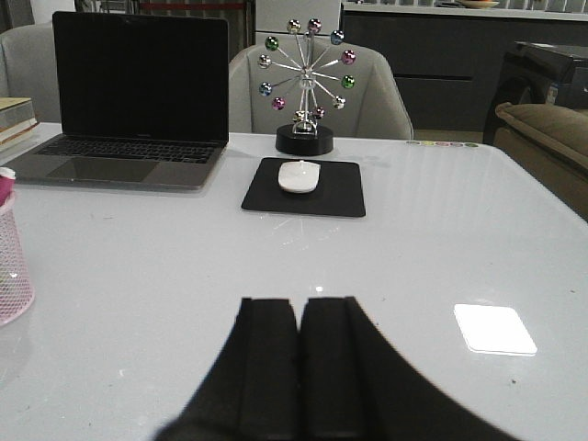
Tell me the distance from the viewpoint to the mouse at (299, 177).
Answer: 632 mm
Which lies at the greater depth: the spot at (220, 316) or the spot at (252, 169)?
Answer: The spot at (252, 169)
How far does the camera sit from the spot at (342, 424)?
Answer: 77 mm
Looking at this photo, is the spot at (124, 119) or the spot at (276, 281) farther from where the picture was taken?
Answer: The spot at (124, 119)
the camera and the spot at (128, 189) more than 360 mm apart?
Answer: Yes
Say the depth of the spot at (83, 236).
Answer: 528 mm
